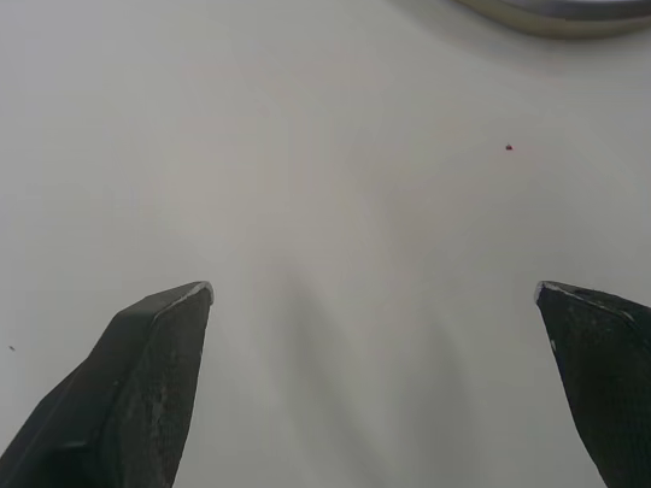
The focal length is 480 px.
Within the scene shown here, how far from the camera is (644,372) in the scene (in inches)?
2.63

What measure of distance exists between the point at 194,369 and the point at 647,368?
7.5 centimetres

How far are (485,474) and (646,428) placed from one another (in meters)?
0.074

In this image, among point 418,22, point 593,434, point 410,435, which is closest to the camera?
point 593,434

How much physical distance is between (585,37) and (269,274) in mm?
129

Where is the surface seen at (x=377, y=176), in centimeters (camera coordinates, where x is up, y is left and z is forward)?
(2.2, -1.7, 15.7)

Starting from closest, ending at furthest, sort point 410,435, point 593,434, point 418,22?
1. point 593,434
2. point 410,435
3. point 418,22

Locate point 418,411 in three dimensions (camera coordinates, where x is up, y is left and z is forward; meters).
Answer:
(-0.050, -0.028, 0.140)

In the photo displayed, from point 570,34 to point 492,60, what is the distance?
0.026 m

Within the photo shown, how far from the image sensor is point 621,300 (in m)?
0.080

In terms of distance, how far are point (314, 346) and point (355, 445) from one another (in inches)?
1.25

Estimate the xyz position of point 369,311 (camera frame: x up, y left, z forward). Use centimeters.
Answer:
(-2.1, -1.4, 14.9)

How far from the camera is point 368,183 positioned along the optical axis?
0.514ft

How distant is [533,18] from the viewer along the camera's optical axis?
15.4cm

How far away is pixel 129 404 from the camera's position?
62 millimetres

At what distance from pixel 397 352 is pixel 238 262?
0.059 meters

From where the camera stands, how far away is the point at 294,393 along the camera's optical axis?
0.478 ft

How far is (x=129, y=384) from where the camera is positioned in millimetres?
62

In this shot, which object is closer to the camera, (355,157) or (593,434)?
(593,434)

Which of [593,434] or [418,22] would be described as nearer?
[593,434]

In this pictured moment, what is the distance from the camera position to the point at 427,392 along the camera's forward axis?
14.1cm

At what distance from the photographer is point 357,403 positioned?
0.470 ft
